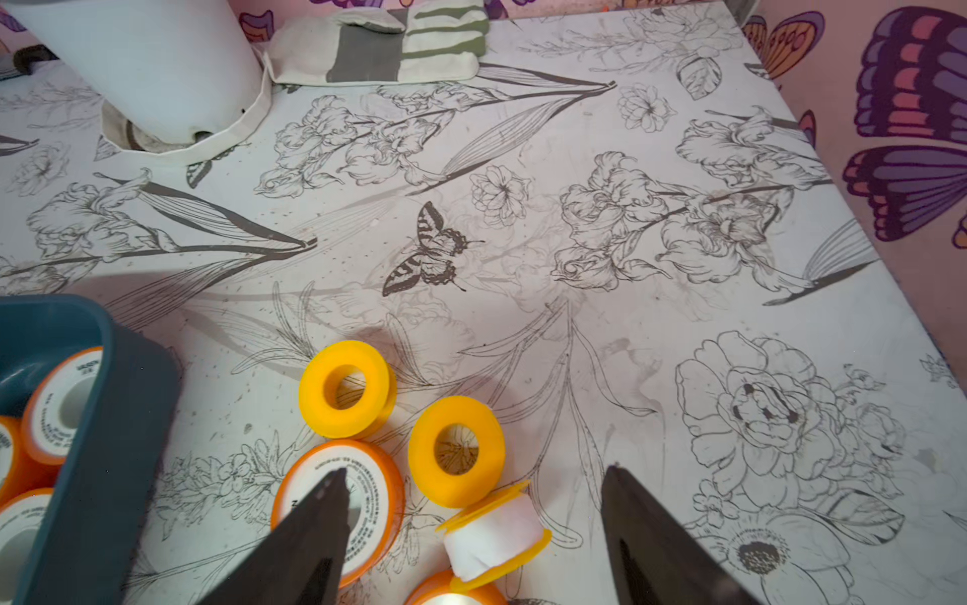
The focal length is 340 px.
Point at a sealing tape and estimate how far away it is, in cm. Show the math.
Pixel: (344, 358)
Endpoints: (299, 389), (396, 389)
Size in pixels = 396 - 299 = 97 px
True size: about 6.1 cm
Distance = focal length * true size / size in pixels = 340 * 6.1 / 97 = 21.4 cm
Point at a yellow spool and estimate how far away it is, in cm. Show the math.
Pixel: (451, 490)
Endpoints: (408, 452), (505, 452)
Size in pixels = 505 - 408 = 97 px
True size: about 5.8 cm
Distance = focal length * true size / size in pixels = 340 * 5.8 / 97 = 20.3 cm
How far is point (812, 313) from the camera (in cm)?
25.4
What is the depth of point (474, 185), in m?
0.313
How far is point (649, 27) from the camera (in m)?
0.392
